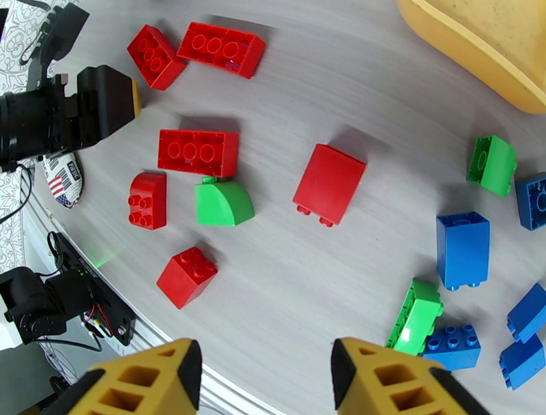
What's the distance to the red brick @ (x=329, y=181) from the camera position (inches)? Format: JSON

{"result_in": 6.4}

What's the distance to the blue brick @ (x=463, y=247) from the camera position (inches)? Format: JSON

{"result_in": 5.4}

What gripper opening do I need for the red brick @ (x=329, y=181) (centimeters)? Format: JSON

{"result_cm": 3.1}

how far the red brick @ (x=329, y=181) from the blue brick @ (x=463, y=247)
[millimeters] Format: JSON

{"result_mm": 91}

